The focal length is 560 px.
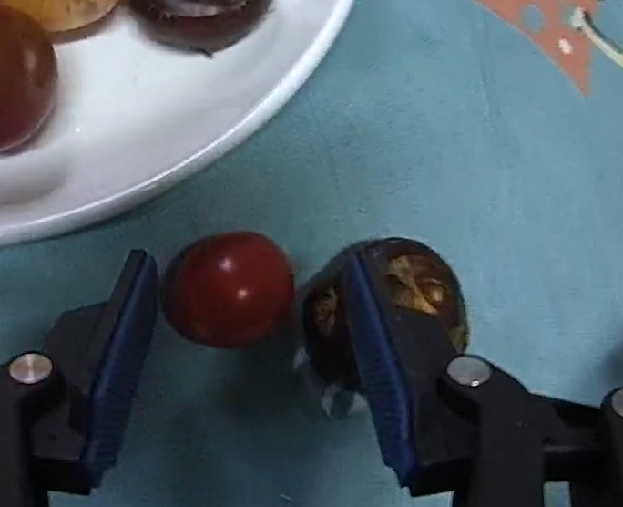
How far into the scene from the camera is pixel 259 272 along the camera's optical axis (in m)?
0.14

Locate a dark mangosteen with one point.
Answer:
[410, 301]

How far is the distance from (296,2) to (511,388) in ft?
0.41

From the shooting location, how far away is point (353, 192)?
0.17 metres

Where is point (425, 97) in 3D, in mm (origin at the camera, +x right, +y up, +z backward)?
(40, 53, -186)

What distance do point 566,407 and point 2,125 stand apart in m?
0.13

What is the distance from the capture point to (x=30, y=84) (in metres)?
0.11

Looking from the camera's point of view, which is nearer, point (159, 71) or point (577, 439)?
point (577, 439)

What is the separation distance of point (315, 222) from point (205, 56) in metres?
0.06

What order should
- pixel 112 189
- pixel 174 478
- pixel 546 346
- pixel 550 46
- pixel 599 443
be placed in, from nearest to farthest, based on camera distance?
1. pixel 599 443
2. pixel 112 189
3. pixel 174 478
4. pixel 546 346
5. pixel 550 46

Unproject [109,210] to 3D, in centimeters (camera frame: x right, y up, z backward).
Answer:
(-4.4, 0.9, -11.8)

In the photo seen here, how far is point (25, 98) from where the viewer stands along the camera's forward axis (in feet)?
0.38

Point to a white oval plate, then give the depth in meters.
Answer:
[289, 51], 0.143 meters

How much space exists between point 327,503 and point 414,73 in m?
0.14

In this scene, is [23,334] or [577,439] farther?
[23,334]

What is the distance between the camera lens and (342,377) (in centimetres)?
15.5

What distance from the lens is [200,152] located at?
125 millimetres

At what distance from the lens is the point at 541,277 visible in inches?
7.60

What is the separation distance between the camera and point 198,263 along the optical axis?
0.432 feet

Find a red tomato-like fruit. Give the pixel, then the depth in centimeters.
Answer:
[230, 288], 13.2 centimeters
